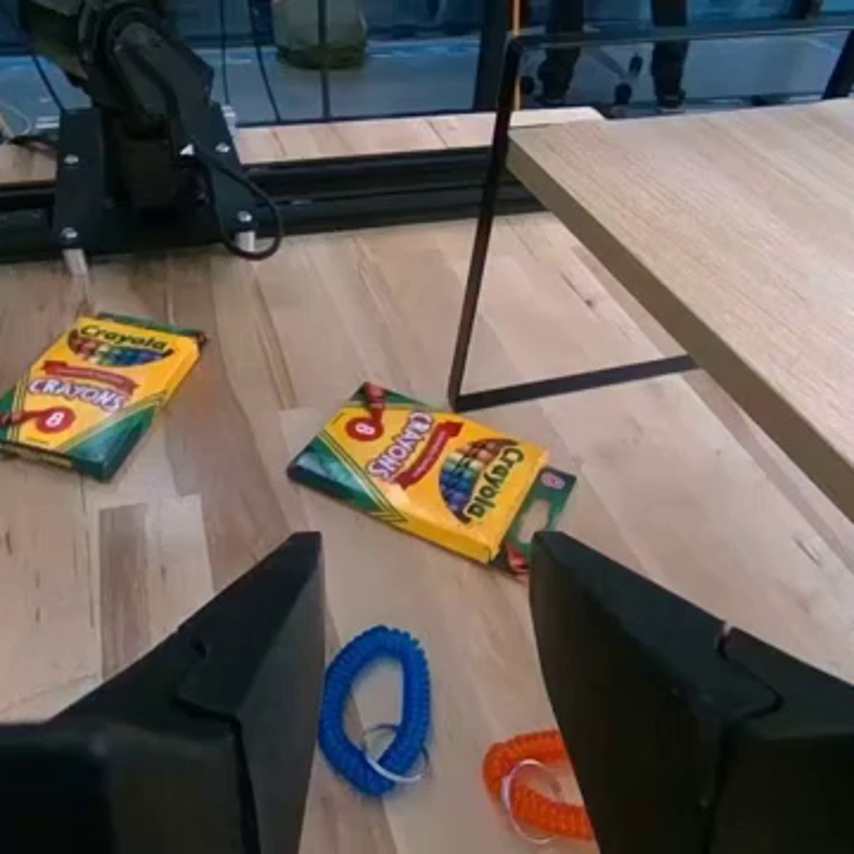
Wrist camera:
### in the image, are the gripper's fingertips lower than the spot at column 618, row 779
No.

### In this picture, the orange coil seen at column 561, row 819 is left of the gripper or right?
Right.

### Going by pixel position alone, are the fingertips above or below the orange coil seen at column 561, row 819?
In the picture, the fingertips are above the orange coil seen at column 561, row 819.

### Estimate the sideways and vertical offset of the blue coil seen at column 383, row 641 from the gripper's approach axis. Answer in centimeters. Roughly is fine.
Move 1 centimeter to the left and 12 centimeters down.

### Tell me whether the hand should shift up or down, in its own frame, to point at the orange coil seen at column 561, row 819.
It's down.

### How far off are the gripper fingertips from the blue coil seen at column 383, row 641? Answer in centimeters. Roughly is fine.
Approx. 19 centimeters.

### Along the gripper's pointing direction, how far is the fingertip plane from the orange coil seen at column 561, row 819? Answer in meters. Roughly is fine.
Approx. 0.09 meters.

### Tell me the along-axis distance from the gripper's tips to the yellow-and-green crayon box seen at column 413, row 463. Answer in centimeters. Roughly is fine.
Approx. 22 centimeters.

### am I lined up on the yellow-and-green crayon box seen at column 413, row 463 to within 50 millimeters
No.

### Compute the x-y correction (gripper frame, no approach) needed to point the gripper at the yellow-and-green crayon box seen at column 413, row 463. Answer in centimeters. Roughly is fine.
Right: 1 centimeter, then down: 8 centimeters.

